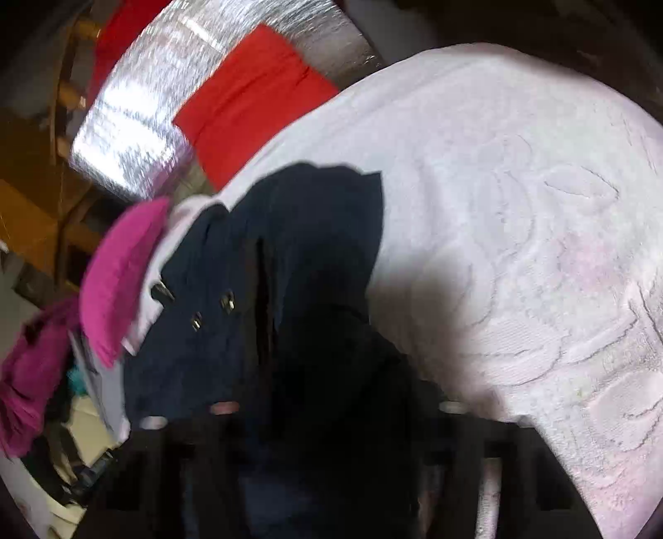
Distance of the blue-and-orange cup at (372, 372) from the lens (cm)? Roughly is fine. Can't see any blue-and-orange cup.
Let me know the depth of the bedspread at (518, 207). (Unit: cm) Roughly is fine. 11
